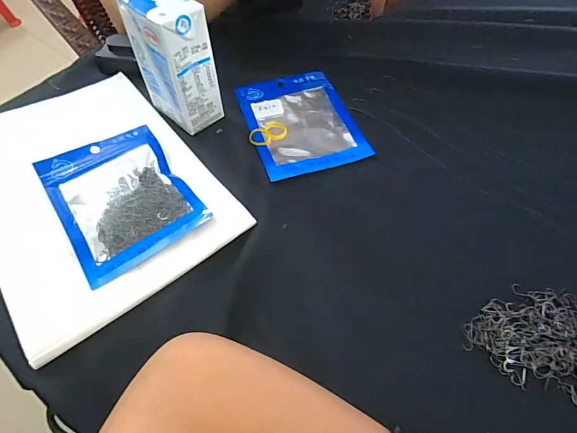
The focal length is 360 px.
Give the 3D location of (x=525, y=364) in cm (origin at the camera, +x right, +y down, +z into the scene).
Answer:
(15.0, 9.4, 22.8)

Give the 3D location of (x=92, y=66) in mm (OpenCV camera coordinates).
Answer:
(-212, -162, 390)

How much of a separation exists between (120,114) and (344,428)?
335 millimetres

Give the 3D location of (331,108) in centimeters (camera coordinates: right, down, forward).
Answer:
(4.4, -10.9, 36.3)

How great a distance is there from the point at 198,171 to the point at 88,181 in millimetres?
89

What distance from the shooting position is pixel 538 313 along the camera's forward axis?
24.7 cm

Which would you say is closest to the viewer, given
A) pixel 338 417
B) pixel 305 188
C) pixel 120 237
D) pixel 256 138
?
pixel 338 417

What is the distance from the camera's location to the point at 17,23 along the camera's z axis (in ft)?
5.643

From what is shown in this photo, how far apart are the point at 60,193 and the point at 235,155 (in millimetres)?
145

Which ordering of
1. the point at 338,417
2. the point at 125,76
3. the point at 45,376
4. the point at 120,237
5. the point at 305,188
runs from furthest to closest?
1. the point at 125,76
2. the point at 305,188
3. the point at 120,237
4. the point at 45,376
5. the point at 338,417

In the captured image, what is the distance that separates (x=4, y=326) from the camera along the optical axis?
23.5cm

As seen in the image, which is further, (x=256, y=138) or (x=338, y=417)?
(x=256, y=138)

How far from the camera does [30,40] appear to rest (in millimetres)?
1785

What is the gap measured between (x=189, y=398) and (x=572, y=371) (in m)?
0.231

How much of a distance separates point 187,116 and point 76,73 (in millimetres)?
164

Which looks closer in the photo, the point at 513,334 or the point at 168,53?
the point at 513,334

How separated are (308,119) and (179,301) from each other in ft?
0.690

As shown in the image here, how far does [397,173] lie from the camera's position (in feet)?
1.035

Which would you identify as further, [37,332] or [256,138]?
[256,138]

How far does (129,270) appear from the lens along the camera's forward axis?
25.8 centimetres

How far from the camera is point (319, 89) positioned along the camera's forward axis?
1.233 ft

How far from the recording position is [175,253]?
0.267 m

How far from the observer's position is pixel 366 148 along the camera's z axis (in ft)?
1.079
